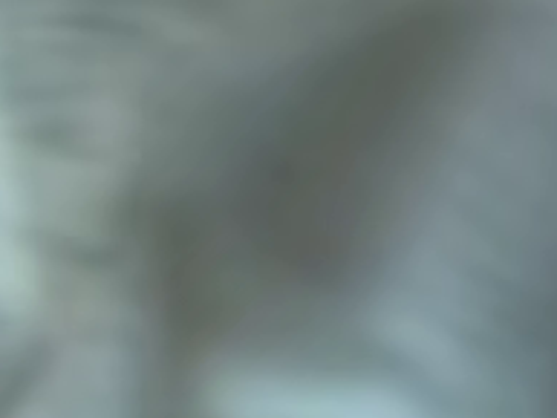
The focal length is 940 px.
Which object lies further away from the lens, the surface at column 492, row 59 or the surface at column 318, row 194? -> The surface at column 318, row 194
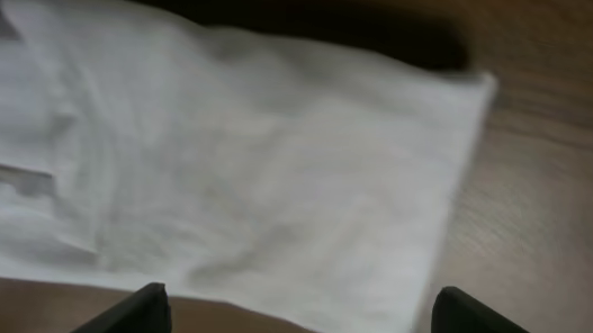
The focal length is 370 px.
Which object lies further away from the lens, the surface at column 315, row 142 or the surface at column 169, row 260? -> The surface at column 169, row 260
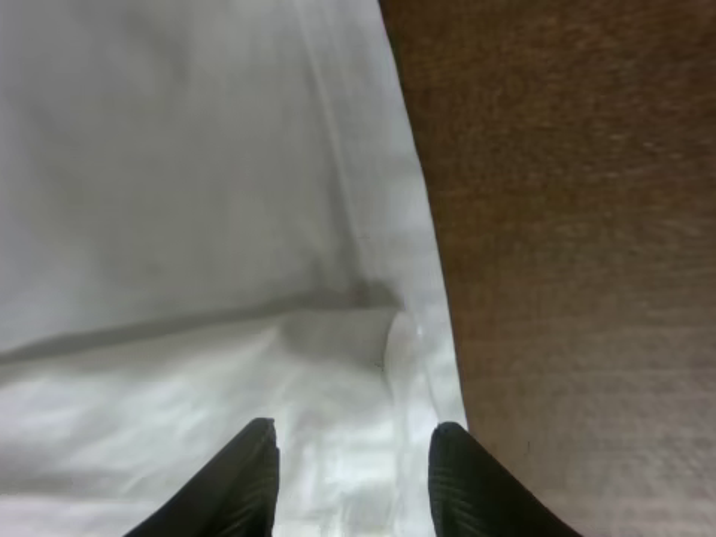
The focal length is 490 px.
Which object lies further away from the lens, the surface at column 500, row 45 or the surface at column 293, row 512? -> The surface at column 293, row 512
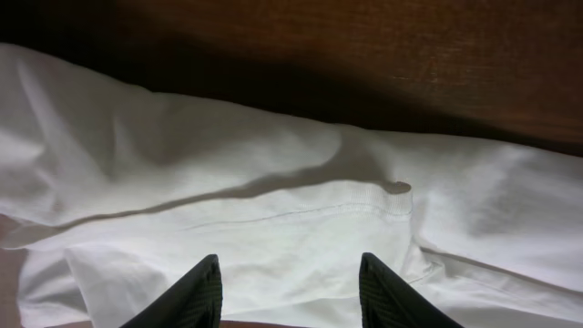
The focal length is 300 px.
Which object lies further away from the lens, the surface at column 231, row 286 or the surface at column 490, row 123? -> The surface at column 231, row 286
